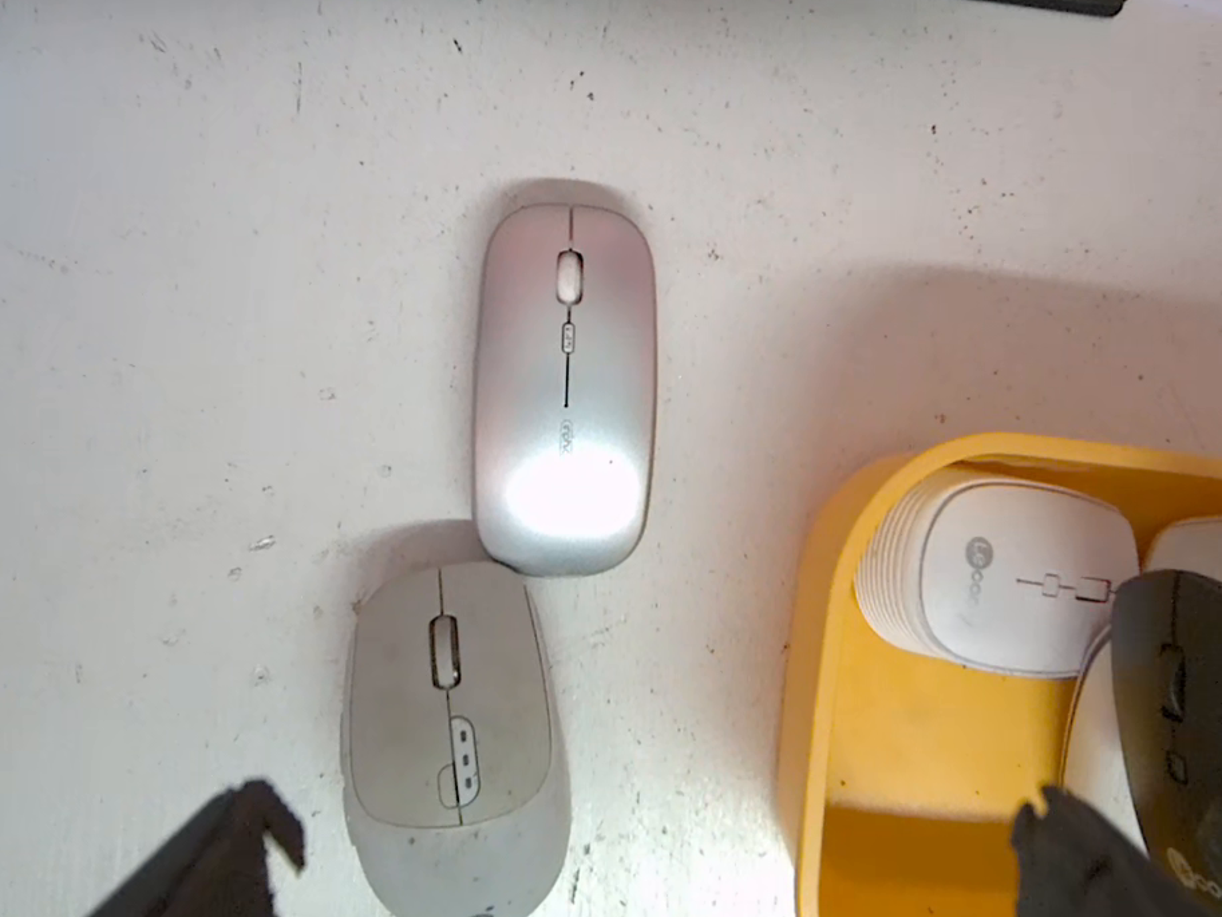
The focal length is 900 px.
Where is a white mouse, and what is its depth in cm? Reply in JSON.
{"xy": [457, 759], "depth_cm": 25.3}
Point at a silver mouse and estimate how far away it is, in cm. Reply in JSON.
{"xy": [564, 430], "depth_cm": 27.4}
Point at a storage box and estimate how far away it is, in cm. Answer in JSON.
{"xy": [921, 747], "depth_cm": 30.7}
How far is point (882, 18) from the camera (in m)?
0.32
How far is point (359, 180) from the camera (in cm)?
29.2
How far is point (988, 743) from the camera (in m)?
0.31
